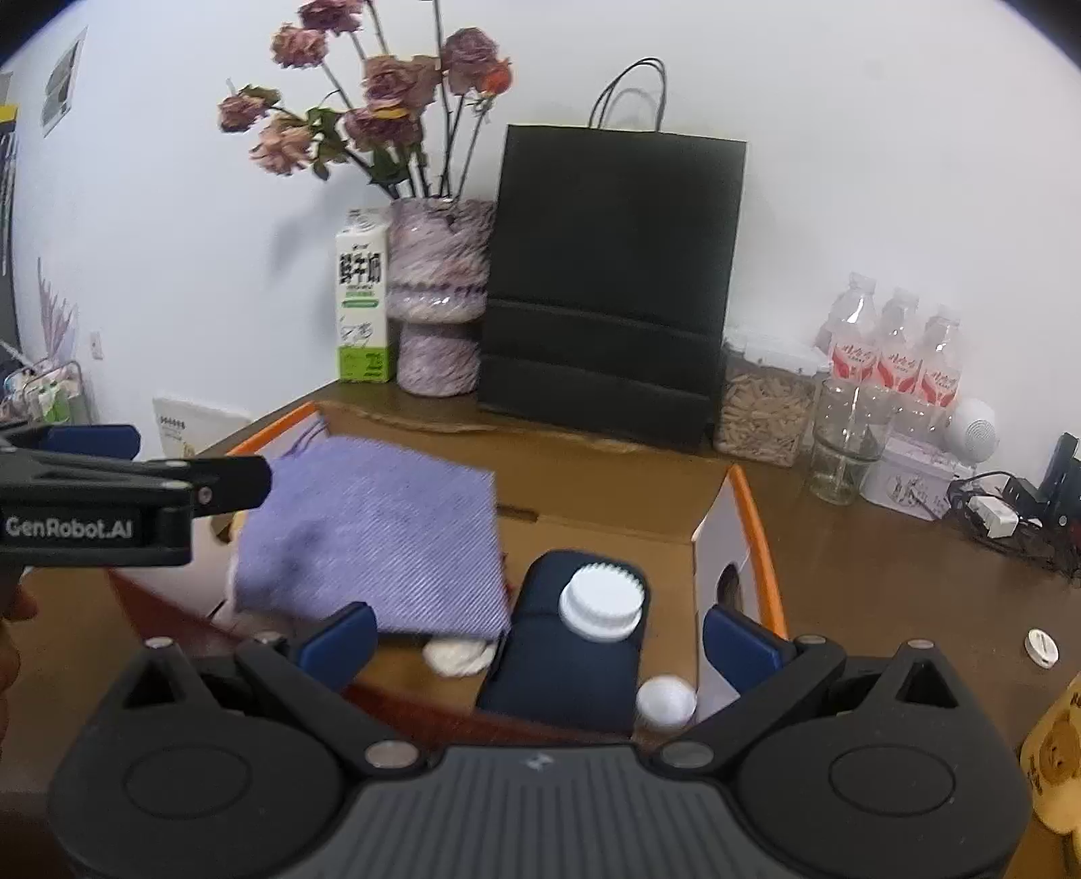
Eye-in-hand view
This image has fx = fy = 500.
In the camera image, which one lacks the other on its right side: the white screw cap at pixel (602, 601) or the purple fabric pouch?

the white screw cap

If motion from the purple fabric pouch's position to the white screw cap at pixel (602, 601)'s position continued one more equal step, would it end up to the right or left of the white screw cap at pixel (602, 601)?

right

